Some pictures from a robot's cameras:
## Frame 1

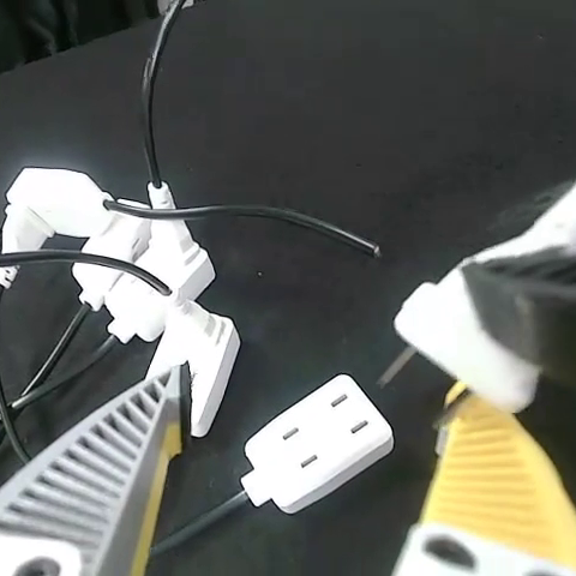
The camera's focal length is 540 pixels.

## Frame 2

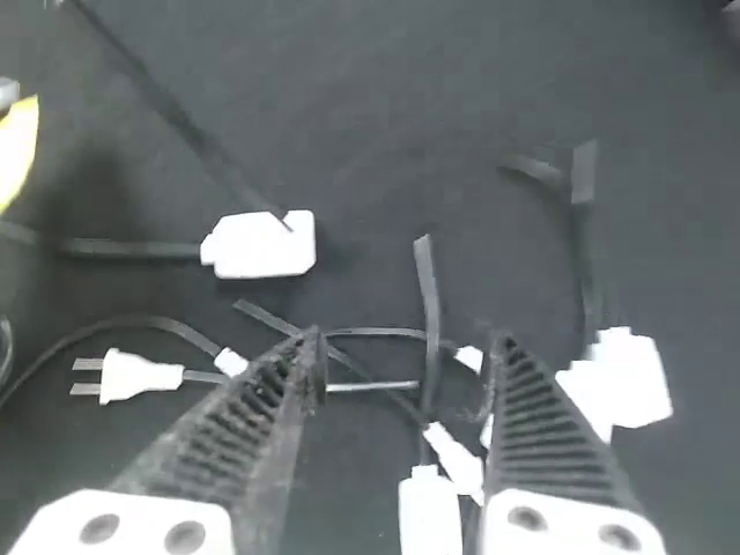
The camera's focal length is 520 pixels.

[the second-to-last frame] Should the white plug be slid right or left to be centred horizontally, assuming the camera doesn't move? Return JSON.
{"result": "left"}

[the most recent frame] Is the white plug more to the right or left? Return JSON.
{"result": "left"}

